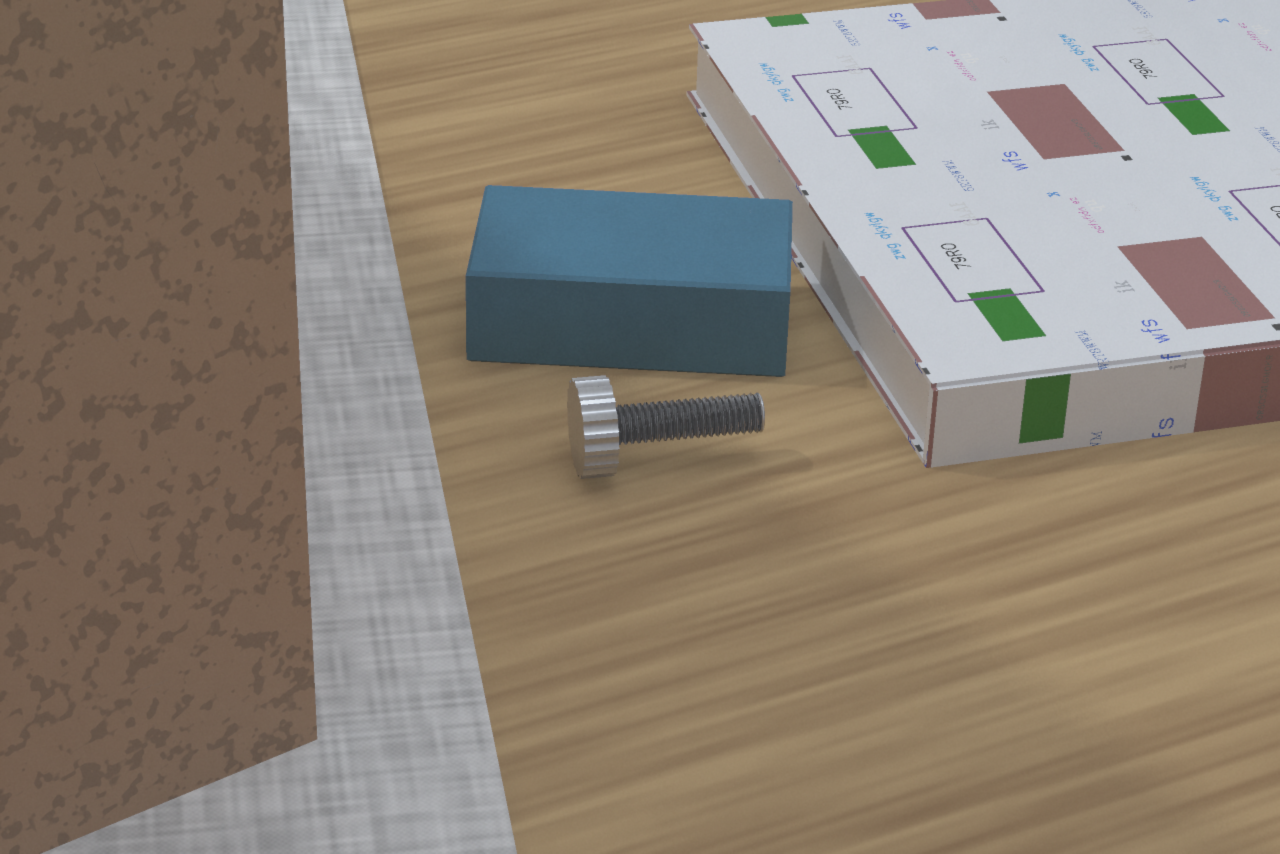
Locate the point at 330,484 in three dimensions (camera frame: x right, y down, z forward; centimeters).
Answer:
(-5.8, 1.1, 53.5)

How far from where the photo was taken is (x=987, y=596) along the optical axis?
513 mm

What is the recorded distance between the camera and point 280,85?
0.41 m

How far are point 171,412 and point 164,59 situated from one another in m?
0.06

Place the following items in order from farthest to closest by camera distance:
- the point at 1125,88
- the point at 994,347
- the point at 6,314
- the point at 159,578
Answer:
the point at 1125,88 > the point at 994,347 > the point at 159,578 > the point at 6,314

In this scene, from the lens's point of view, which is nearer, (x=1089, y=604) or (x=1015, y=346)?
(x=1089, y=604)

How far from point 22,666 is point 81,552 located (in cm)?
2.0

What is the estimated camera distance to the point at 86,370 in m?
0.41

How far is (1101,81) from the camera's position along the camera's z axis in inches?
25.68

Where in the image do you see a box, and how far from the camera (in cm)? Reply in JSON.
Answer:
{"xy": [630, 281], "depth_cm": 56.5}

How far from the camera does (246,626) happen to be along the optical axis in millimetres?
450

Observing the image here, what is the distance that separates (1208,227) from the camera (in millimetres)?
594

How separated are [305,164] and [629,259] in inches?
4.19

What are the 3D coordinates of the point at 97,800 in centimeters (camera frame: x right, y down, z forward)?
(-8.5, 5.9, 44.8)

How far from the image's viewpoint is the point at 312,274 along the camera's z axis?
602mm

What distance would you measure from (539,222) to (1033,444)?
0.11m

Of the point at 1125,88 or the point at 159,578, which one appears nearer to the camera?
the point at 159,578

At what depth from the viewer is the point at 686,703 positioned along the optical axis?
1.591 feet
